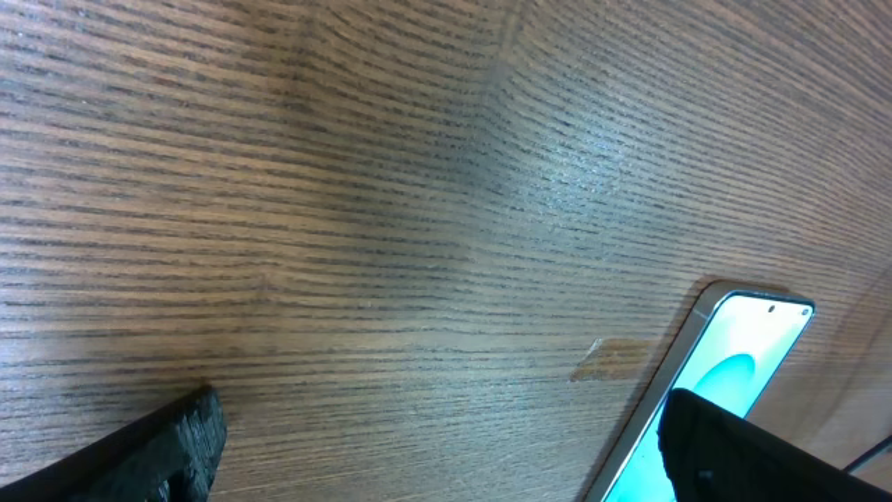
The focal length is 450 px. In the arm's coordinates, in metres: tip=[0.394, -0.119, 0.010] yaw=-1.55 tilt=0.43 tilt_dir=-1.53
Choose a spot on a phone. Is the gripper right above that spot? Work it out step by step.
Phone: at (747, 320)
Going straight down, the gripper lands at: (405, 349)
Offset right in the image ≈ 0.130 m
Offset up in the image ≈ -0.022 m (measured in the arm's xy plane; from this camera angle, the point appears above the landing spot)
Image right, in the arm's axes = (cos(yaw), sin(yaw)) = (cos(-1.55), sin(-1.55)) = (0.021, -1.000)
Image up, in the arm's axes = (-sin(yaw), cos(yaw)) = (1.000, 0.021)
Move = offset right * image right + offset up * image up = 0.130 * (0.021, -1.000) + (-0.022) * (1.000, 0.021) = (-0.019, -0.130) m
Goal = tip + move = (0.394, -0.119) + (-0.019, -0.130) = (0.375, -0.249) m
Length of the move = sqrt((-0.019)^2 + (-0.130)^2) = 0.131 m
Lined up (within 0.02 m)? 0.131 >= 0.02, so no
